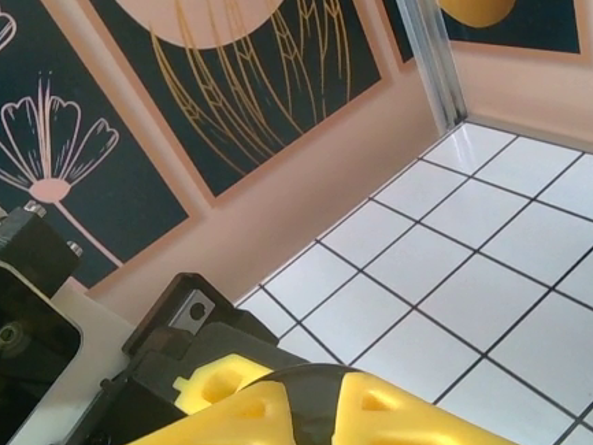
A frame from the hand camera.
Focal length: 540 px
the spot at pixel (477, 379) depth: 50.0 cm
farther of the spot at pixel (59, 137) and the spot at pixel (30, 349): the spot at pixel (59, 137)
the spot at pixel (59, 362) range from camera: 14.9 cm
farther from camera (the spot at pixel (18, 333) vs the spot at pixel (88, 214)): the spot at pixel (88, 214)
